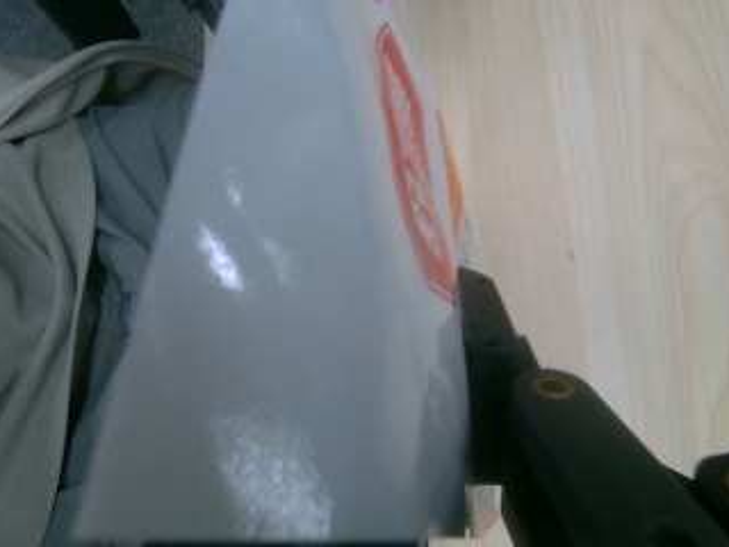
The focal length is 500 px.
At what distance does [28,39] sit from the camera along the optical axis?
105.4 cm

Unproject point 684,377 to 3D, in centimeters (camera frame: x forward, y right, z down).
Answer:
(22.1, 15.0, 4.9)

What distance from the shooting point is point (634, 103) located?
0.248 metres

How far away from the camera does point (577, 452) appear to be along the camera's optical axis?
59 millimetres

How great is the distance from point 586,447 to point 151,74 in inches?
17.59

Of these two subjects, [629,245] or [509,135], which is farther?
[509,135]

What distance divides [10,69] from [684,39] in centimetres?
43.8

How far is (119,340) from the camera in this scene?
31.6 centimetres

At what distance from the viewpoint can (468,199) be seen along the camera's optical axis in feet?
0.832

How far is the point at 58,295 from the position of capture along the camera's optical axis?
0.978 ft

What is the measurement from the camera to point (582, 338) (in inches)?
9.13

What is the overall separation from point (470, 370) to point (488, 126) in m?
0.207

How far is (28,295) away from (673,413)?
13.84 inches

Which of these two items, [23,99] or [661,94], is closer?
[661,94]

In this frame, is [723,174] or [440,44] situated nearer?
[723,174]

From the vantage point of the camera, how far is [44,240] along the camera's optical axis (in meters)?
0.312

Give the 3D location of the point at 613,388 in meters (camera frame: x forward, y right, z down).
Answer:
(0.226, 0.118, 0.054)

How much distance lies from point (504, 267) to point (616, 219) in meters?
0.061

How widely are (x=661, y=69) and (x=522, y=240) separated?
0.390 ft

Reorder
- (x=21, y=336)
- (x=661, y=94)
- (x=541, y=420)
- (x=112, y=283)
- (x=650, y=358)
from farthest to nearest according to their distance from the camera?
(x=112, y=283), (x=21, y=336), (x=661, y=94), (x=650, y=358), (x=541, y=420)

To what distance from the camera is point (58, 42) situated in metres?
1.046

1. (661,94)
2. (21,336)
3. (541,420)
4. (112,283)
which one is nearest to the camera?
(541,420)

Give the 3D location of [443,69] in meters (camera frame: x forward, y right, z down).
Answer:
(0.269, 0.044, -0.112)
